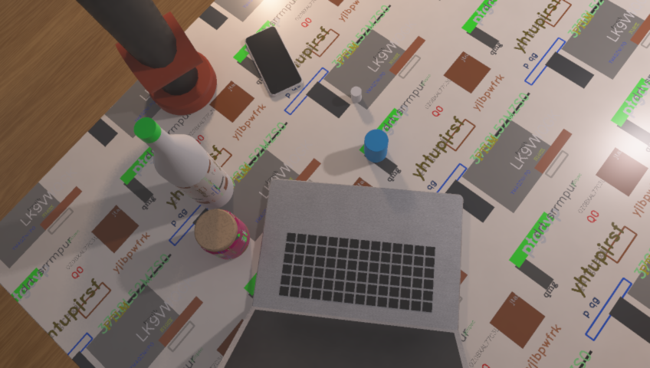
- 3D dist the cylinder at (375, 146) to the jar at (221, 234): 12.0 inches
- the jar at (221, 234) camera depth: 31.1 inches
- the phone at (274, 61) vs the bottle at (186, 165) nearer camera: the bottle
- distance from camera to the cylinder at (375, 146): 33.4 inches
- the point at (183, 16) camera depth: 70.4 inches
